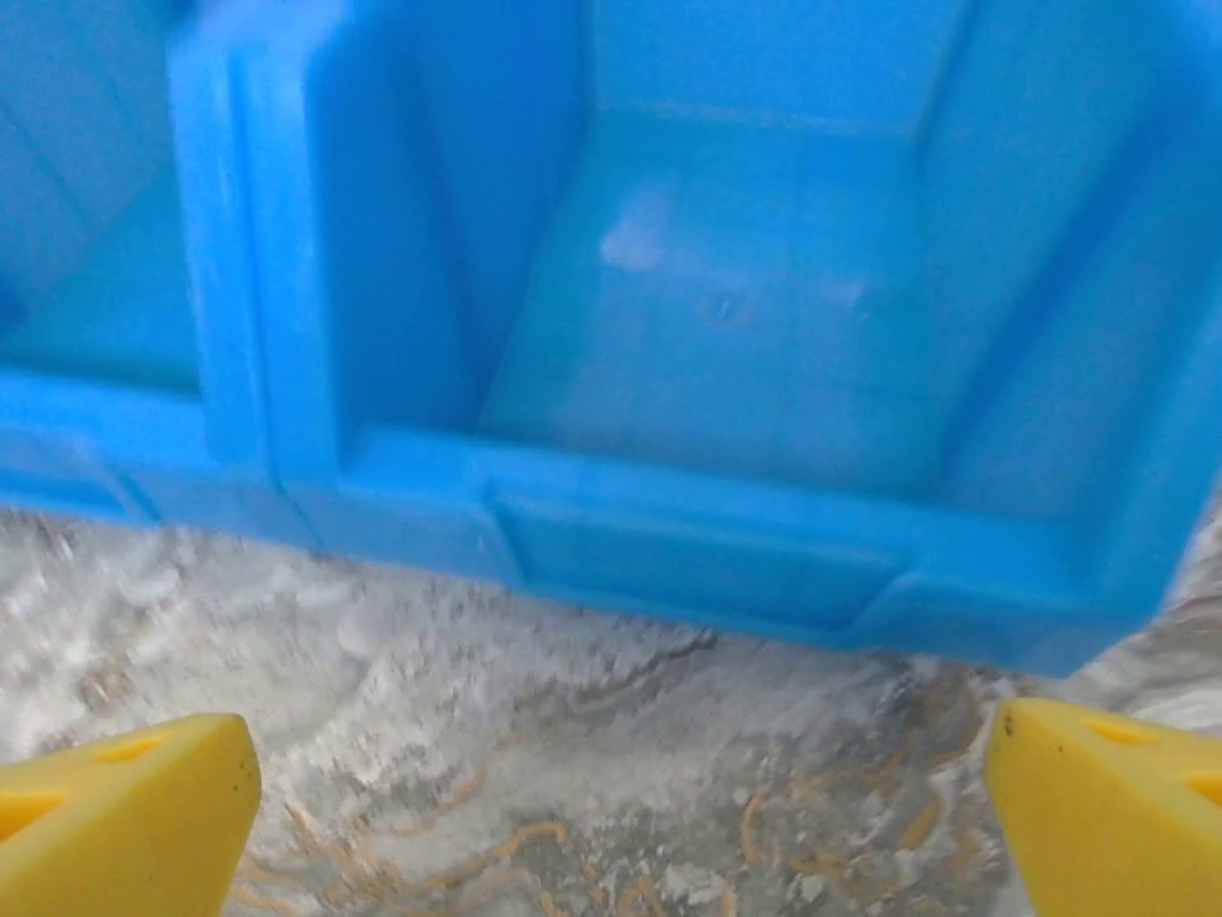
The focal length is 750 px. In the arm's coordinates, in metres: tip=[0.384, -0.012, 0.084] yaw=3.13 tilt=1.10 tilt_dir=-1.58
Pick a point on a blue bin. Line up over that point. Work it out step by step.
Blue bin: pixel (795, 319)
Where the gripper would land: (624, 851)
Offset right in the picture ≈ 0.055 m
Offset up in the picture ≈ 0.147 m
Picture right, in the arm's axes = (cos(yaw), sin(yaw)) = (cos(3.13), sin(3.13)) = (-1.000, 0.012)
Picture up, in the arm's axes = (-sin(yaw), cos(yaw)) = (-0.012, -1.000)
Move = offset right * picture right + offset up * picture up = 0.055 * (-1.000, 0.012) + 0.147 * (-0.012, -1.000) = (-0.057, -0.146) m
New position = tip + move = (0.384, -0.012) + (-0.057, -0.146) = (0.327, -0.158) m
Length of the move = sqrt((-0.057)^2 + (-0.146)^2) = 0.157 m
Lined up already (within 0.02 m)? 0.157 >= 0.02, so no
